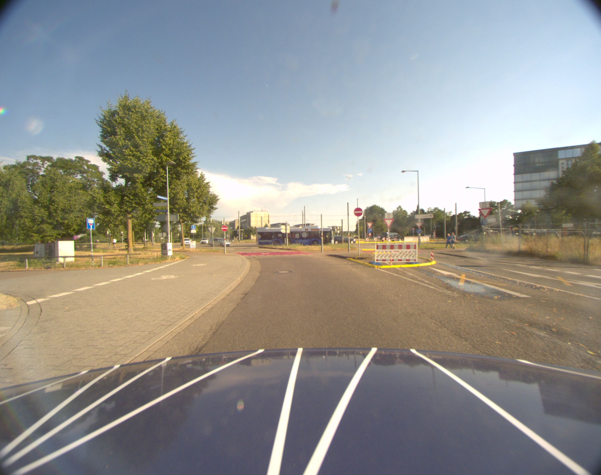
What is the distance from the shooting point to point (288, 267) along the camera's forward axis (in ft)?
38.0

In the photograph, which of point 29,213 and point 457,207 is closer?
point 29,213

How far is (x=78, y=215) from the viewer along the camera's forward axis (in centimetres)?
2655

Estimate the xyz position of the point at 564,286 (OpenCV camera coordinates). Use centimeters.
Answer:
(842, 156, 699)

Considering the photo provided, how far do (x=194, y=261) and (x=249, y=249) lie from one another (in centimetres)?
1413

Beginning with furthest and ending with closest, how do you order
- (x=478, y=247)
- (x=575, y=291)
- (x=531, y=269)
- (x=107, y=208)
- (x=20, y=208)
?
1. (x=20, y=208)
2. (x=478, y=247)
3. (x=107, y=208)
4. (x=531, y=269)
5. (x=575, y=291)

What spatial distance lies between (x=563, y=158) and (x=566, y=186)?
199 ft

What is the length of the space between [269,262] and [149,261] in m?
7.68

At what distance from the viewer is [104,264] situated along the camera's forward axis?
554 inches

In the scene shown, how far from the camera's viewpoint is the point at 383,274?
944cm

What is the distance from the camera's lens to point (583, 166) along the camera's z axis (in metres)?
31.7

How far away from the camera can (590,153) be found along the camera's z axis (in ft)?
109

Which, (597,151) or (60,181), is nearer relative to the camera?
(60,181)

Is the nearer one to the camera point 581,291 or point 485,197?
point 581,291

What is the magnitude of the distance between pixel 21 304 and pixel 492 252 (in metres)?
23.7

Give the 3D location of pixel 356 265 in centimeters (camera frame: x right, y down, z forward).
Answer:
(310, 154, 1219)

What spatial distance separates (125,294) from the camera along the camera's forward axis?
6569 millimetres

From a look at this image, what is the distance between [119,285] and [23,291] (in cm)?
261

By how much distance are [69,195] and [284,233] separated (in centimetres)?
2588

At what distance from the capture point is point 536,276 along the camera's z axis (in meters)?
8.64

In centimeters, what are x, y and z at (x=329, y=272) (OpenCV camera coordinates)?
(131, 163, 1008)

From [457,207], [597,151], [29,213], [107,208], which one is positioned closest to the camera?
[107,208]

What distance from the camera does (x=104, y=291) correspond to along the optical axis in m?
6.92
